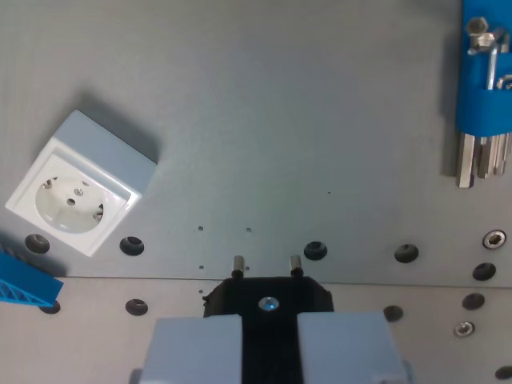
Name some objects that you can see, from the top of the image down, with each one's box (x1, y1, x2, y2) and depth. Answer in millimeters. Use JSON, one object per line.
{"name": "blue plastic part", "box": [457, 0, 512, 137], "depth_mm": 303}
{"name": "blue hex key set", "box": [456, 0, 512, 188], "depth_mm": 304}
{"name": "white power socket", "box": [6, 110, 156, 256], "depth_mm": 287}
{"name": "blue plastic part", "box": [0, 252, 63, 307], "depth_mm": 354}

